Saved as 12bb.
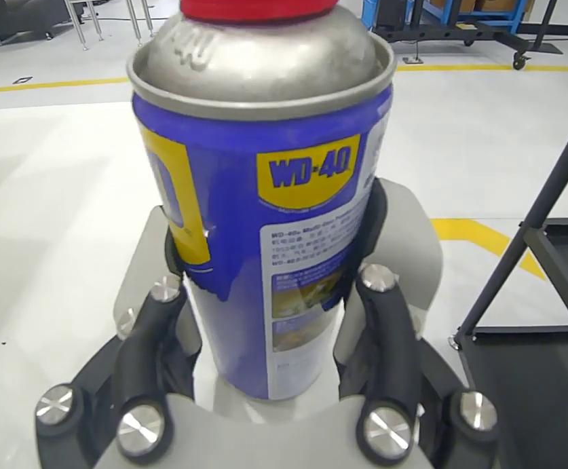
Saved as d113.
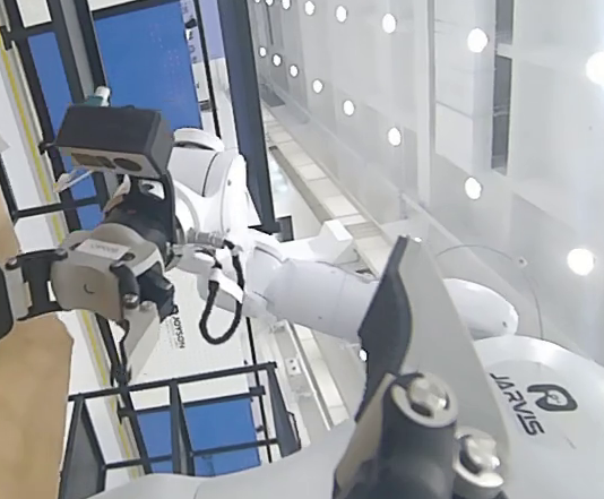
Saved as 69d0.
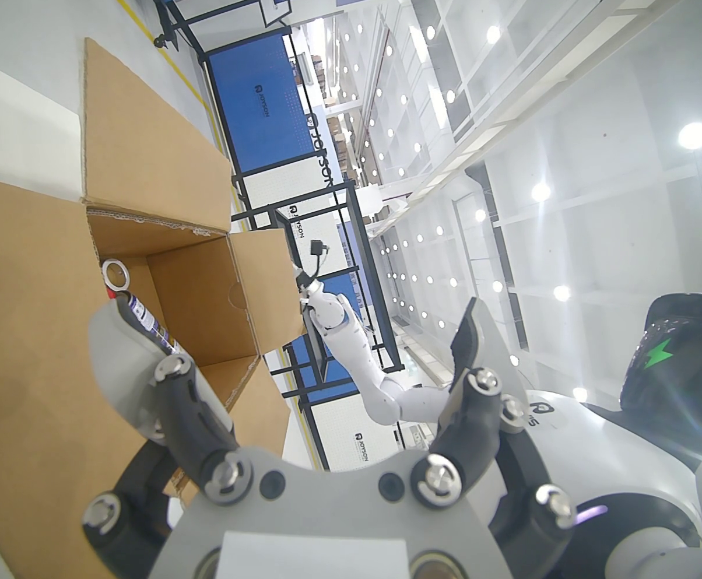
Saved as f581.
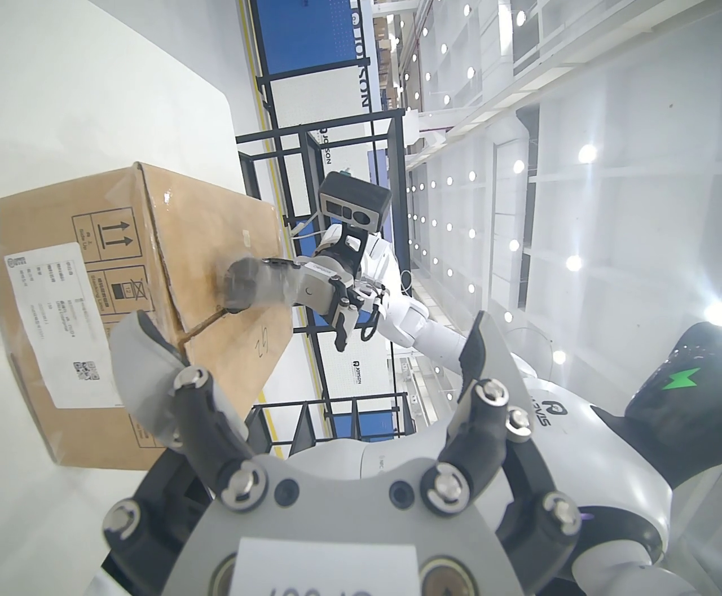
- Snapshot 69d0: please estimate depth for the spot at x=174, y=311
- 0.472 m from the camera.
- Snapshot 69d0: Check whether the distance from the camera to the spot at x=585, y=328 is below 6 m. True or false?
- true
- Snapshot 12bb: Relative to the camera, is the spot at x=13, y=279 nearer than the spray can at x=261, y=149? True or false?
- false
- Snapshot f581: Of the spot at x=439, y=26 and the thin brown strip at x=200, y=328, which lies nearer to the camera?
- The thin brown strip at x=200, y=328 is closest.
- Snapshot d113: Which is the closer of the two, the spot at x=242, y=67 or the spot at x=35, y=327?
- It's the spot at x=35, y=327.
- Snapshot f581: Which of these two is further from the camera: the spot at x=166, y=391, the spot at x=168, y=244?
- The farther one is the spot at x=168, y=244.
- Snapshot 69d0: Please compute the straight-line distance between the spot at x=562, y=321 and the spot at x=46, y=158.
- About 5.760 m.
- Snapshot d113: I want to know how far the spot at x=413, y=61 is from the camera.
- 6.227 m.
